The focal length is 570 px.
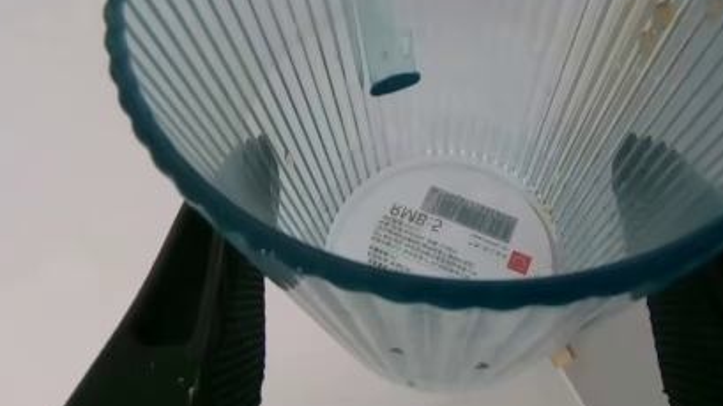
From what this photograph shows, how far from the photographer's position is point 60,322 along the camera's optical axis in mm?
532

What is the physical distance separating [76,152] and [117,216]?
6.8 cm

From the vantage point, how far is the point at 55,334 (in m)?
0.542

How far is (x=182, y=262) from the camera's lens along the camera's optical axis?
9.0 cm

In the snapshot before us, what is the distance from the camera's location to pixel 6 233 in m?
0.448

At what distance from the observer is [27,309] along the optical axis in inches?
20.02

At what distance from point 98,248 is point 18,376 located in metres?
0.187

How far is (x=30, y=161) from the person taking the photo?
413 mm

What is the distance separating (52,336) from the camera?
0.542m

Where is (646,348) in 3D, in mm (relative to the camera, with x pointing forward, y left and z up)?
(700, -359, -184)

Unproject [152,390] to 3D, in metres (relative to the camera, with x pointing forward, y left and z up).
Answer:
(0.074, 0.026, -0.024)

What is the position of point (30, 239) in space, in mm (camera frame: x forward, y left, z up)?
(459, 255, -28)

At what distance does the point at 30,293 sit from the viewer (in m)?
0.497

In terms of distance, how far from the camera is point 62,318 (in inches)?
20.83
